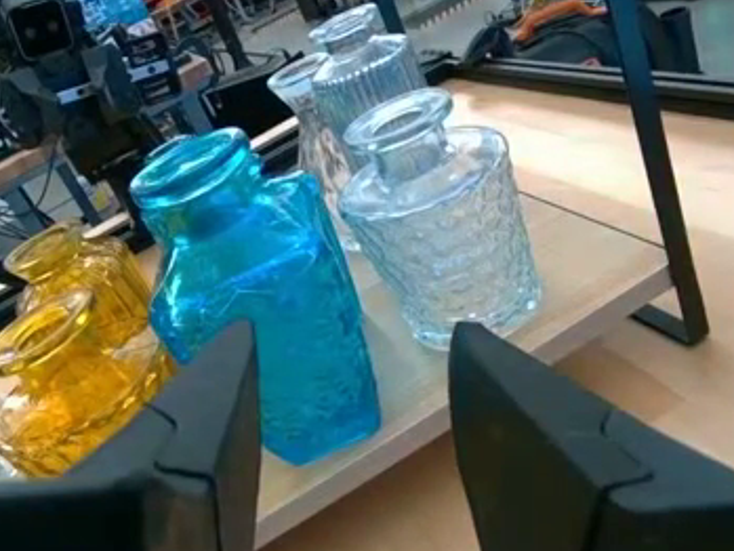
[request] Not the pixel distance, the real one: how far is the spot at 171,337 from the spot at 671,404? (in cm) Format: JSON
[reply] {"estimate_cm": 20.3}
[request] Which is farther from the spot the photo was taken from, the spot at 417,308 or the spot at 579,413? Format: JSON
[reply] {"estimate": "spot at 417,308"}
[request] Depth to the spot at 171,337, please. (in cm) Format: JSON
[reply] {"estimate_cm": 23.4}
